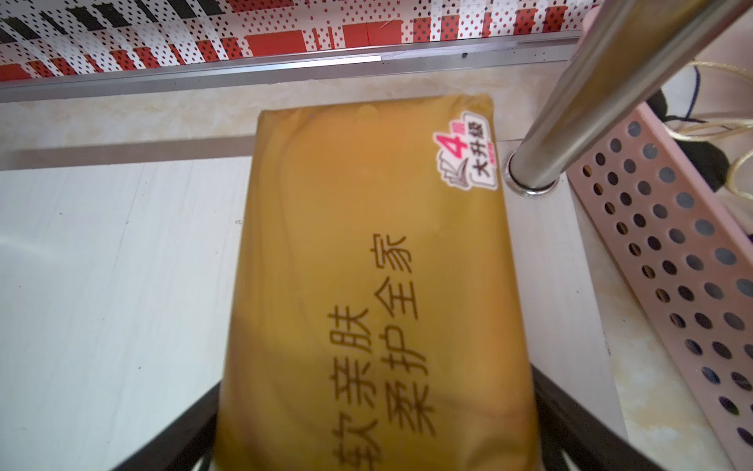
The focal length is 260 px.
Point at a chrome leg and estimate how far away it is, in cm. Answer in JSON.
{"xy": [591, 89], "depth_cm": 9.3}
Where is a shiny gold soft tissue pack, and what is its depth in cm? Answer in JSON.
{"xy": [367, 265], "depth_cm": 6.8}
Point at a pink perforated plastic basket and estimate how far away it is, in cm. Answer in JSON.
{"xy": [659, 252], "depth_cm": 16.1}
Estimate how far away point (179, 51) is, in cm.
32.4
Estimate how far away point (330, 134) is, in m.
0.084
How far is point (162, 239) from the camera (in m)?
0.162
